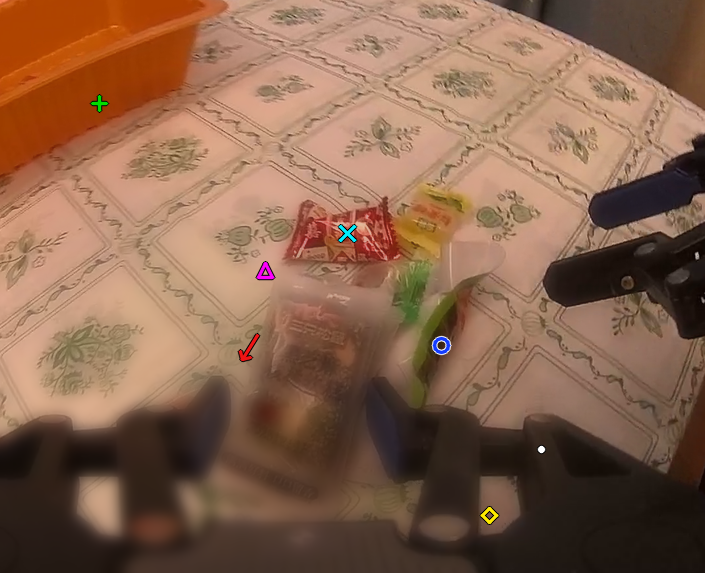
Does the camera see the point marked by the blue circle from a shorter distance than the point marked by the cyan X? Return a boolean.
True

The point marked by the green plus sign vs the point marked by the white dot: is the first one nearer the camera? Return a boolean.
False

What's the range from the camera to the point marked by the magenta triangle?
23.0 cm

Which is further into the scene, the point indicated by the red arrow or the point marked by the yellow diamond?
The point indicated by the red arrow

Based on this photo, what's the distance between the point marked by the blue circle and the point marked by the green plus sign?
25.9 cm

